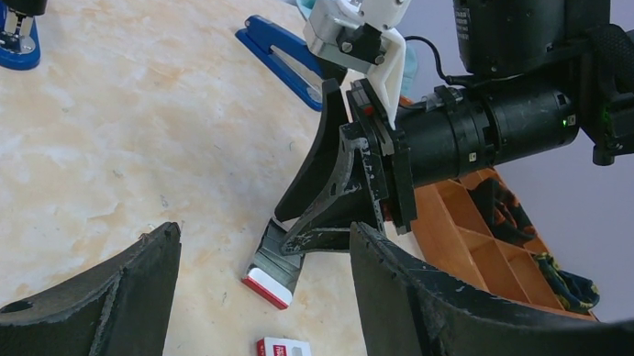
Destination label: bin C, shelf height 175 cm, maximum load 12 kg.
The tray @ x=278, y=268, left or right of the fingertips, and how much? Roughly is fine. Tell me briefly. 1 centimetre right, roughly.
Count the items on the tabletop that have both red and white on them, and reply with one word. Two
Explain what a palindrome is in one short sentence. A palindrome is a word or phrase that reads the same forwards and backwards.
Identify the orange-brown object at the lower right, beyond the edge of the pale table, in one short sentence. It is an open box divided into compartments, some with dark patterned cloth in them.
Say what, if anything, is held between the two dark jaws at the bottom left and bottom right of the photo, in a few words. Nothing, they are empty.
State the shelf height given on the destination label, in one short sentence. The shelf height on the label is 175 cm.
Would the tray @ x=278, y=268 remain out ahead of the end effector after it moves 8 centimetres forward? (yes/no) No.
